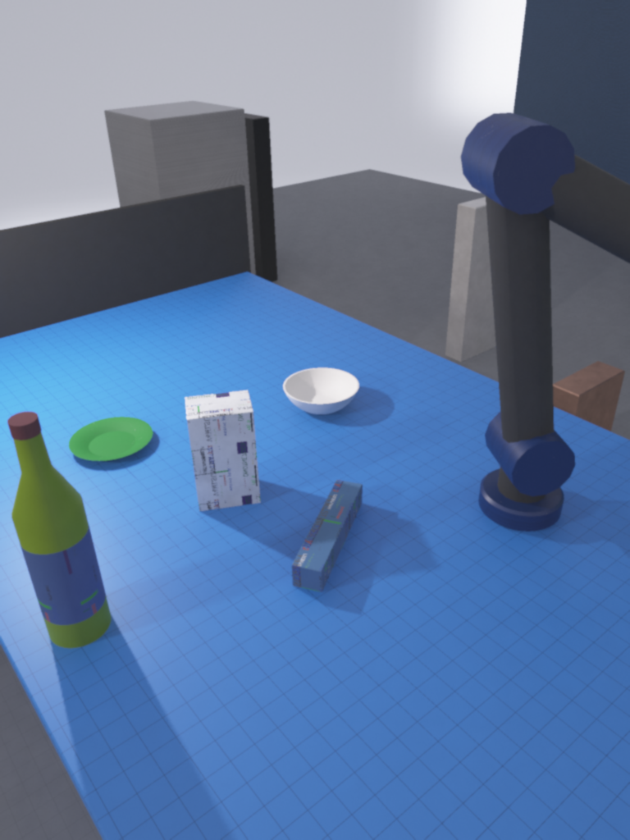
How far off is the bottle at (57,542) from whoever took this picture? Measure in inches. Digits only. 29.7
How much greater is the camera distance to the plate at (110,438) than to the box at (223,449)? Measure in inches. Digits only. 8.9
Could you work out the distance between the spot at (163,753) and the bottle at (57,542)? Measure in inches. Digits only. 9.8
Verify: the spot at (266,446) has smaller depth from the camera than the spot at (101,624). no
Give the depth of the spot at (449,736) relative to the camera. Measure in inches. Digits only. 28.5
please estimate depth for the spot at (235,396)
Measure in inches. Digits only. 40.3
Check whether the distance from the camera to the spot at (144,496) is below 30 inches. no
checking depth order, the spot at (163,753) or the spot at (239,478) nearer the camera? spot at (163,753)
